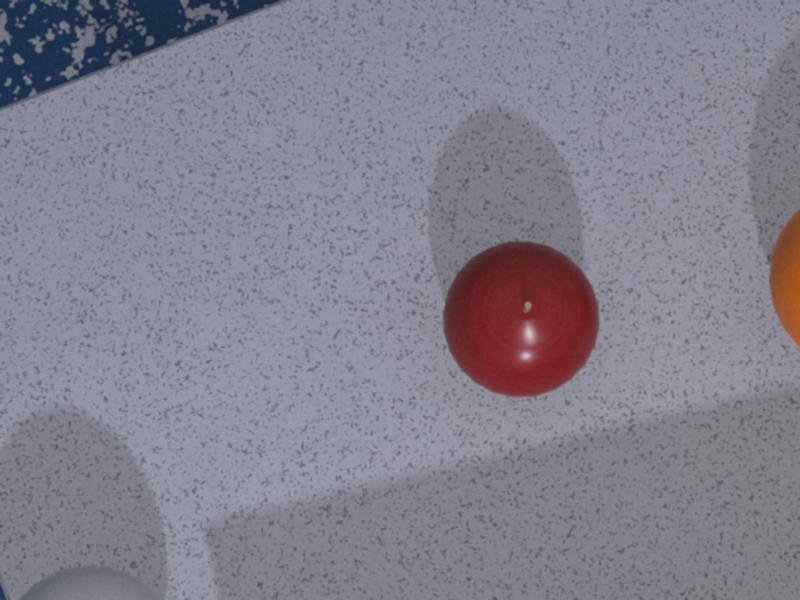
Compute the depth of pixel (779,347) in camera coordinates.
The camera is 27.0 inches from pixel (779,347).
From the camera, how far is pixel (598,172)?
27.4 inches.
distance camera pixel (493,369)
Estimated at 25.1 inches.
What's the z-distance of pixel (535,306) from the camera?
Approximately 24.8 inches.
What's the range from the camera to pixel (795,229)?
25.3 inches from the camera.
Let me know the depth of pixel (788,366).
It's 26.9 inches away.
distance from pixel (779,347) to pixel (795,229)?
~2.5 inches
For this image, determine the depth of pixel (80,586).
Approximately 24.3 inches.
